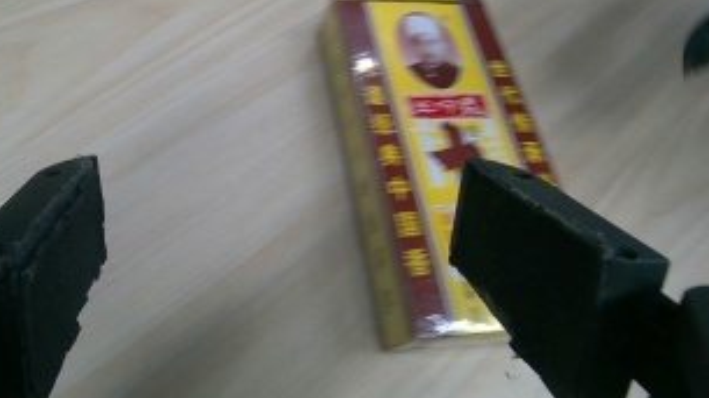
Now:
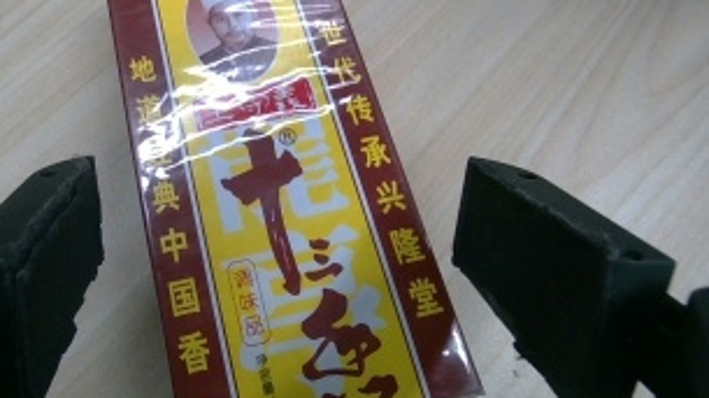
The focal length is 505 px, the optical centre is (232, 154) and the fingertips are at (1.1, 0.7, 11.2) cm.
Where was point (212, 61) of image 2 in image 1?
[416, 71]
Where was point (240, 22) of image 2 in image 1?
[434, 49]
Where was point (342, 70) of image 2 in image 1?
[508, 95]
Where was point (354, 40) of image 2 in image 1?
[515, 76]
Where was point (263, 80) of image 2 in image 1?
[453, 90]
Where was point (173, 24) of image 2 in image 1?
[386, 41]
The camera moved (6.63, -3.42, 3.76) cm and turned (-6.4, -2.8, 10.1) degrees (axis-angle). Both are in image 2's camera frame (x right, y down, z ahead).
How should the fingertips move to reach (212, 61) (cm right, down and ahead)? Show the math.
Same point in image 1: (416, 71)
Lens distortion: small
With the camera's turn undone = (416, 71) rotated by (6.4, 2.8, -10.1) degrees = (427, -25)
Parallax in x = 427 − 212 = 215 px
Pixels from centre = 427 − 232 = 195 px
Depth = (focal length × move right − pixels from centre × move ahead) / parallax = (505 × 6.63 − 195 × 3.76) / 215 = (3348.15 − 733.2) / 215 = 2614.95 / 215 = 12.2 cm
Right of the camera = (x − centre x) × depth / focal length = (212 − 232) × 12.2 / 505 = -0.5 cm
Down from the camera = (y − centre y) × depth / focal length = (61 − 154) × 12.2 / 505 = -2.2 cm
Offset = (right, down, depth) − fingertips = (-0.5, -2.2, 12.2) − (1.1, 0.7, 11.2) = (-1.6, -2.9, 1.0) cm
If I closed now, would that point be between the fingertips? no
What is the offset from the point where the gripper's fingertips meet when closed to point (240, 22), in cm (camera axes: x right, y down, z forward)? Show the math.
Same point in image 1: (434, 49)
Lens distortion: small
With the camera's turn undone = (434, 49) rotated by (6.4, 2.8, -10.1) degrees = (443, -53)
Parallax in x = 443 − 240 = 203 px
Pixels from centre = 443 − 232 = 211 px
Depth = (focal length × move right − pixels from centre × move ahead) / parallax = (505 × 6.63 − 211 × 3.76) / 203 = (3348.15 − 793.36) / 203 = 2554.79 / 203 = 12.6 cm
Right of the camera = (x − centre x) × depth / focal length = (240 − 232) × 12.6 / 505 = 0.2 cm
Down from the camera = (y − centre y) × depth / focal length = (22 − 154) × 12.6 / 505 = -3.3 cm
Offset = (right, down, depth) − fingertips = (0.2, -3.3, 12.6) − (1.1, 0.7, 11.2) = (-0.9, -4.0, 1.4) cm
If I closed now, would that point be between the fingertips? no
